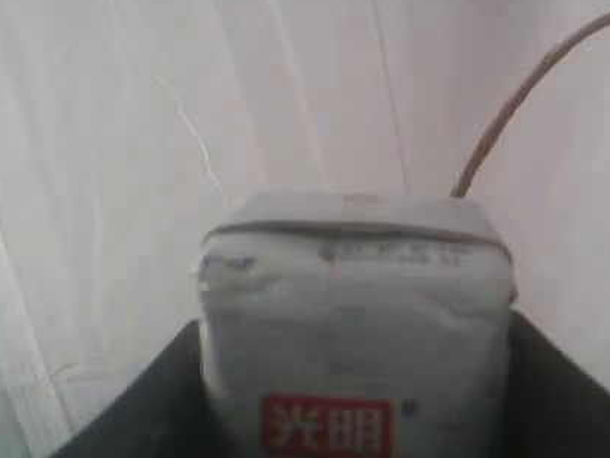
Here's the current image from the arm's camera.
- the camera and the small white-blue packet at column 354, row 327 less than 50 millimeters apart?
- No
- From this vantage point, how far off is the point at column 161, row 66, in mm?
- Approx. 514 millimeters
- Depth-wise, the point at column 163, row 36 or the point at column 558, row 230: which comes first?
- The point at column 558, row 230
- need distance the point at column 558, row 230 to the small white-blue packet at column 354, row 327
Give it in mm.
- Approx. 375 millimeters
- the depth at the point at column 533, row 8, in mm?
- Approx. 400 millimeters
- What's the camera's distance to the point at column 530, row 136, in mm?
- Approx. 425 millimeters
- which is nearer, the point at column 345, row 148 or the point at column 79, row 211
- The point at column 345, row 148
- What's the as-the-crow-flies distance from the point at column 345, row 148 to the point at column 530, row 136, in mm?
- Approx. 119 millimeters
